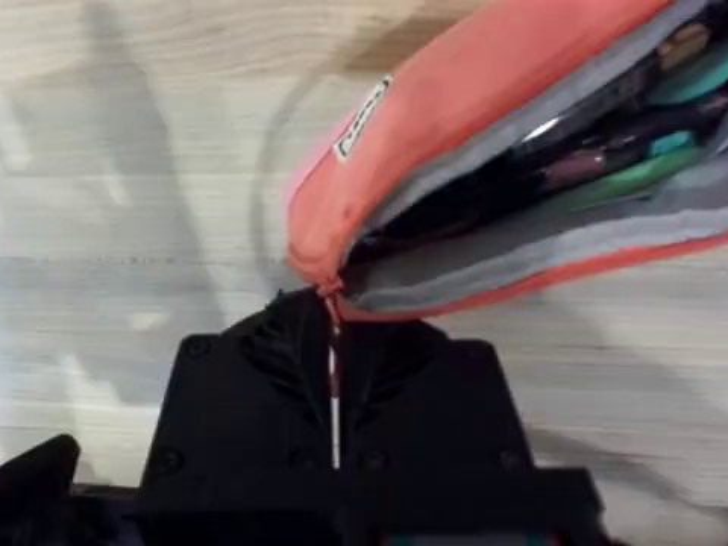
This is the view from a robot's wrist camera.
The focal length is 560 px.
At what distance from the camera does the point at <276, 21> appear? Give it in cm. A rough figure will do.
Approximately 26 cm
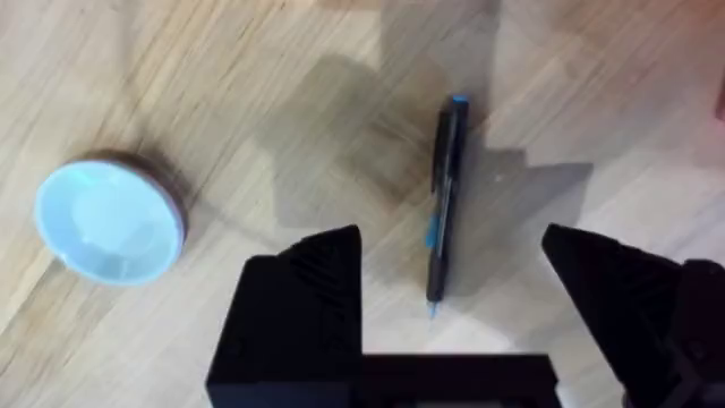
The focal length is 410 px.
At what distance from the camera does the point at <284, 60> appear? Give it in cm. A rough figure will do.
Approximately 21 cm
